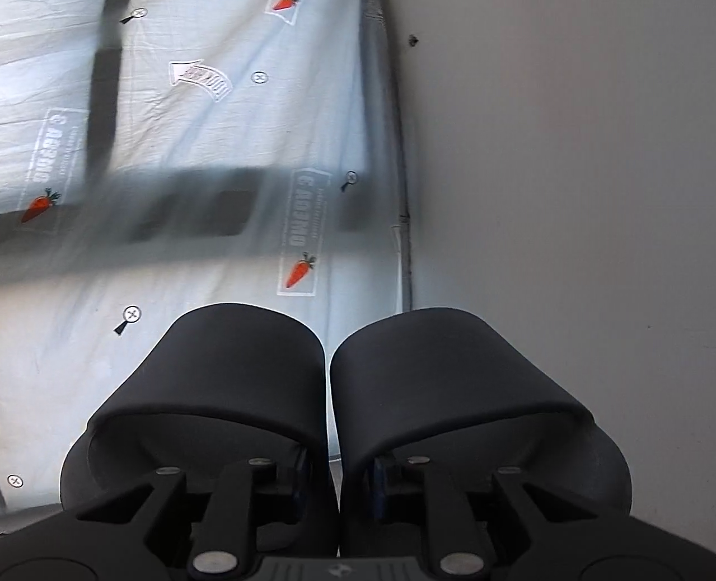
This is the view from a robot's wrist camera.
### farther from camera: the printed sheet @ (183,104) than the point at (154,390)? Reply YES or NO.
YES

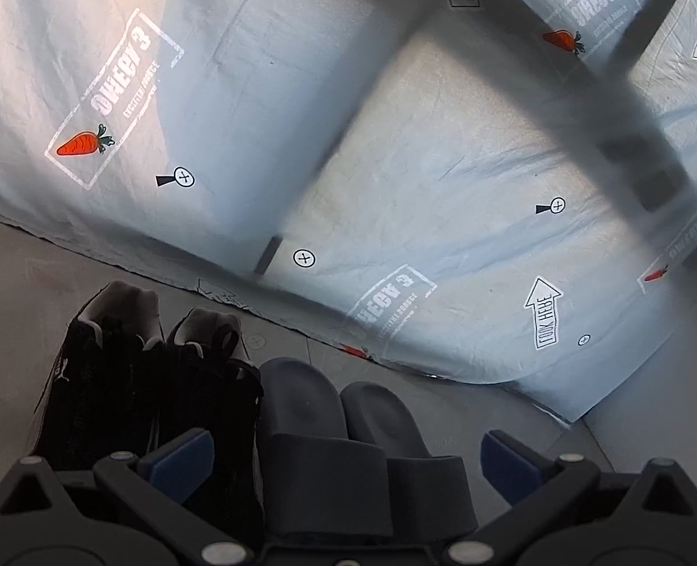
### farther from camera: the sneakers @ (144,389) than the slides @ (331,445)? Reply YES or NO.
NO

